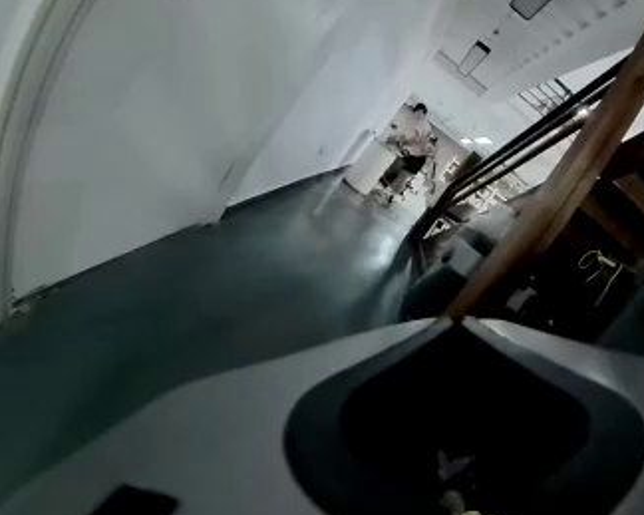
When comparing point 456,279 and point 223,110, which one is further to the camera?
point 456,279

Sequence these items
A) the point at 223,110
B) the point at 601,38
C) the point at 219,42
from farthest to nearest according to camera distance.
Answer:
the point at 601,38, the point at 223,110, the point at 219,42

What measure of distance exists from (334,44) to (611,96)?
53.84 inches

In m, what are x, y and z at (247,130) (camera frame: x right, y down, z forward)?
(-0.325, -0.490, 1.204)

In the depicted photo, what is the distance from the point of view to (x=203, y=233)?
146.9 cm

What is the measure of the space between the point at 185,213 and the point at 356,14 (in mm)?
1121

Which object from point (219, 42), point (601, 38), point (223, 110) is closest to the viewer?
point (219, 42)

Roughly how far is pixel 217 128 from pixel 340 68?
0.844 m

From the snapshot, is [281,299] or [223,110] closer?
[223,110]

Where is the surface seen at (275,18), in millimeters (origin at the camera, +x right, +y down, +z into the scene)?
(-198, -679, 761)

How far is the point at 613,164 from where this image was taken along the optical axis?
843 mm

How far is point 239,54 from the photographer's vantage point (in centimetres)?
79.2

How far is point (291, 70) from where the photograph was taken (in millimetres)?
1094

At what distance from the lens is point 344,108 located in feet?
6.992

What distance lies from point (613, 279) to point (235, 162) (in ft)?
6.100

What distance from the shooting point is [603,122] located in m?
0.819

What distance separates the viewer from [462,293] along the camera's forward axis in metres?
1.383

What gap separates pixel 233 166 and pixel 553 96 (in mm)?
4900

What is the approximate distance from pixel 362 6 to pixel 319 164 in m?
1.774

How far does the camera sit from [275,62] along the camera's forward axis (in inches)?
38.00

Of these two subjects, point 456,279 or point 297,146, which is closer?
point 456,279

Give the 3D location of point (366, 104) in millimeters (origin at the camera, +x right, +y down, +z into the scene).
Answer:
(349, -1438, 2624)

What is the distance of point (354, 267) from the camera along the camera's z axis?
2.132 m
